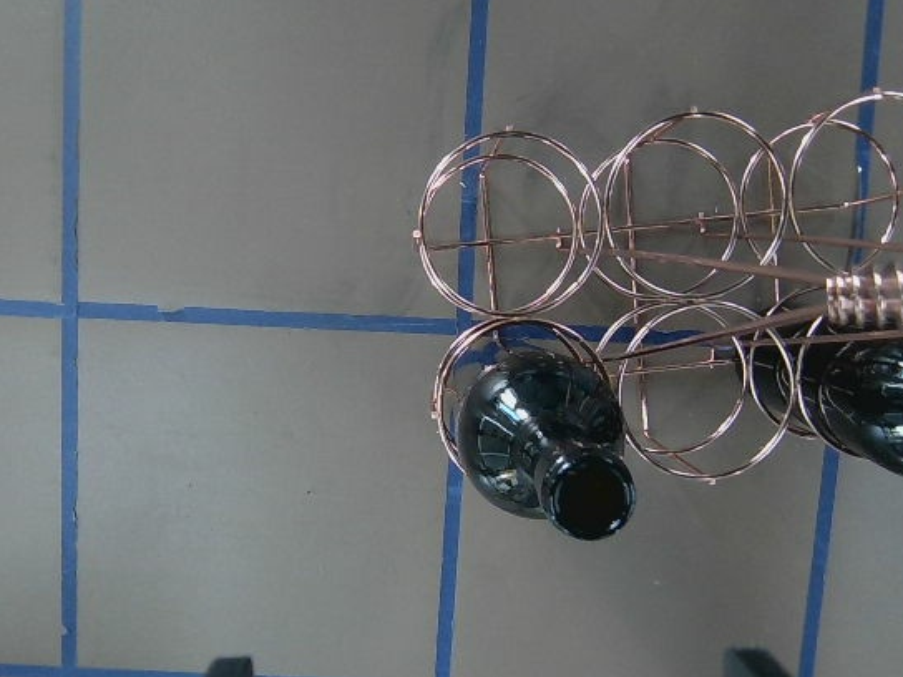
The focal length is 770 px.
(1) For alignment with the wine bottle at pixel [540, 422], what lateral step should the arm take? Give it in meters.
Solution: right by 0.032 meters
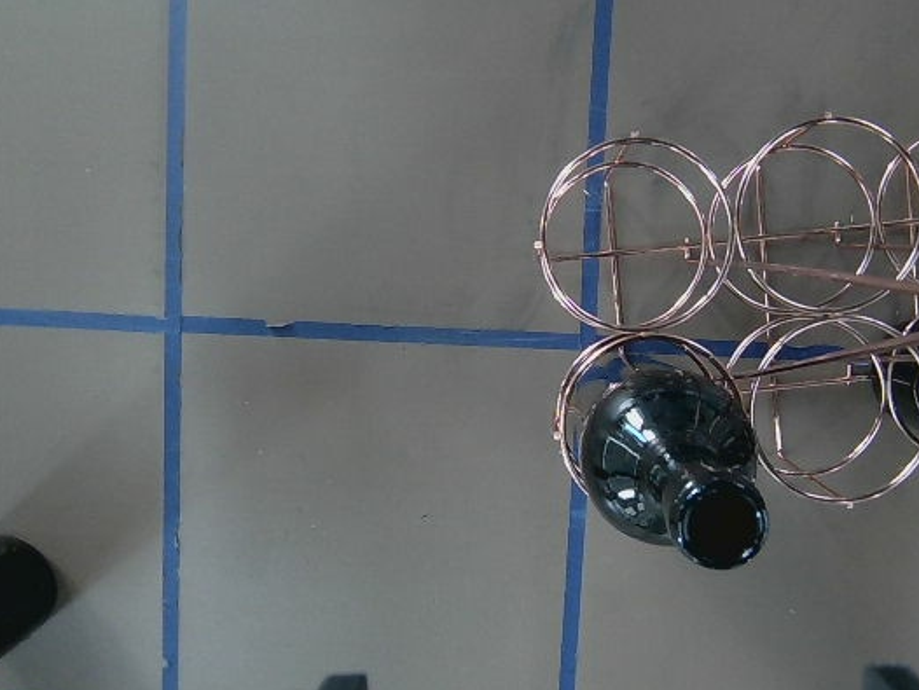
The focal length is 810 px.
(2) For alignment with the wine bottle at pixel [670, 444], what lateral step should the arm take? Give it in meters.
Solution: right by 0.032 meters
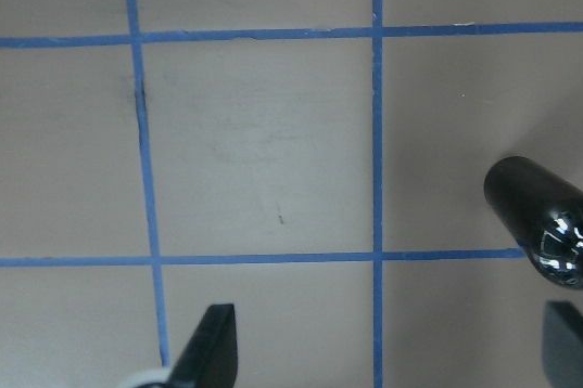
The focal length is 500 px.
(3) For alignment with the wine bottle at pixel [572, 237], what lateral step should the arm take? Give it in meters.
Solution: right by 0.149 meters
